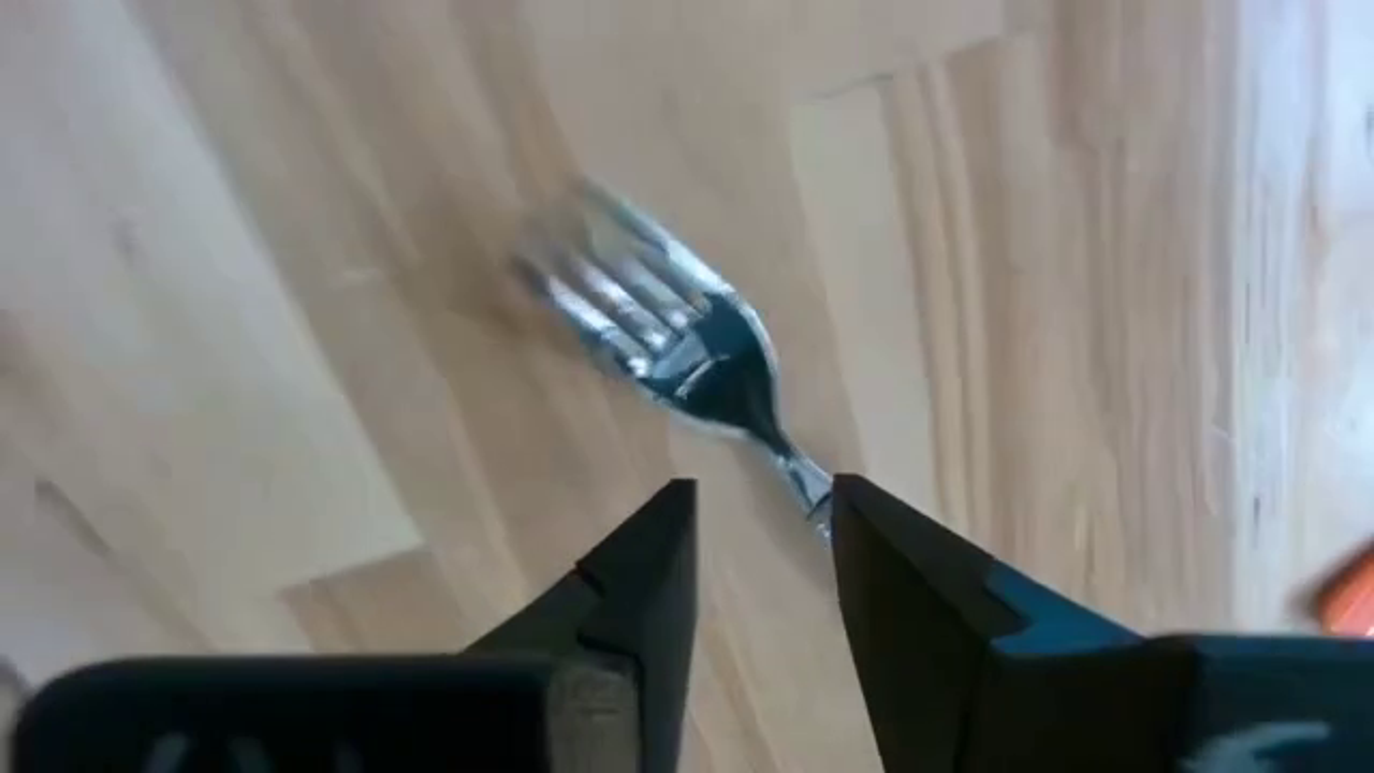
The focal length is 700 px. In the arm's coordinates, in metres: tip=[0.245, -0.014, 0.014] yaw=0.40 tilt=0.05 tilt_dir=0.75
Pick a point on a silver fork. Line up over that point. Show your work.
Silver fork: pixel (668, 342)
Spot straight below the gripper: (748, 437)
Offset right in the picture ≈ -0.015 m
Offset up in the picture ≈ 0.019 m
Picture right, in the arm's axes = (cos(yaw), sin(yaw)) = (cos(0.40), sin(0.40)) = (0.921, 0.389)
Picture up, in the arm's axes = (-sin(yaw), cos(yaw)) = (-0.389, 0.921)
Move = offset right × picture right + offset up × picture up = -0.015 × (0.921, 0.389) + 0.019 × (-0.389, 0.921) = (-0.021, 0.012) m
Target = tip + move = (0.245, -0.014) + (-0.021, 0.012) = (0.224, -0.002) m
Length of the move = √((-0.021)² + 0.012²) = 0.024 m
Already lined up (within 0.02 m)? 0.024 ≥ 0.02, so no
